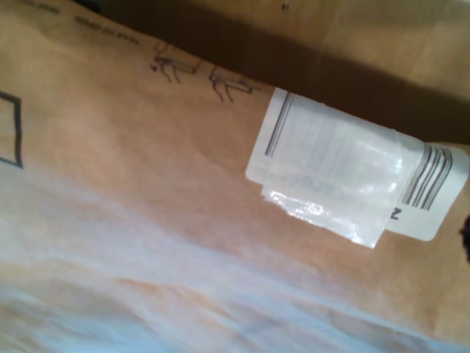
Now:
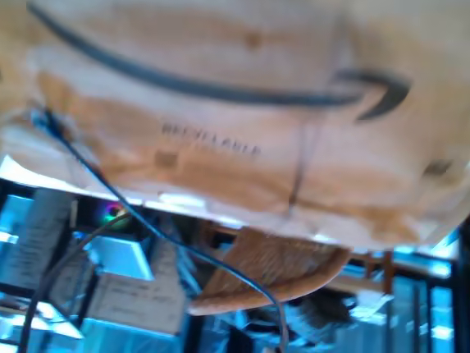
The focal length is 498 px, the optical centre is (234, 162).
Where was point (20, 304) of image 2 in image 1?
out of view
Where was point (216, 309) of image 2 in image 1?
out of view
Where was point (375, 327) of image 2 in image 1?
out of view
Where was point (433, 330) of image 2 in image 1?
out of view
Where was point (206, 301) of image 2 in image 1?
out of view
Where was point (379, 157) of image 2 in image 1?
out of view
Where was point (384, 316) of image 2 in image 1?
out of view
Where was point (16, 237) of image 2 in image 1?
out of view
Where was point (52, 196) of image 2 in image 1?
out of view
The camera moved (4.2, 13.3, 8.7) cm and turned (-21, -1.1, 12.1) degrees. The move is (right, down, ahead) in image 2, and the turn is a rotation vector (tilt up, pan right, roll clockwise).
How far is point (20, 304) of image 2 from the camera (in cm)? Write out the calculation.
Match in image 1: out of view, so can't triangulate
Estimated depth ≈ 180.7 cm
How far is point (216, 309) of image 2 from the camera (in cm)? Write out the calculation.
Match in image 1: out of view, so can't triangulate
Estimated depth ≈ 135.8 cm
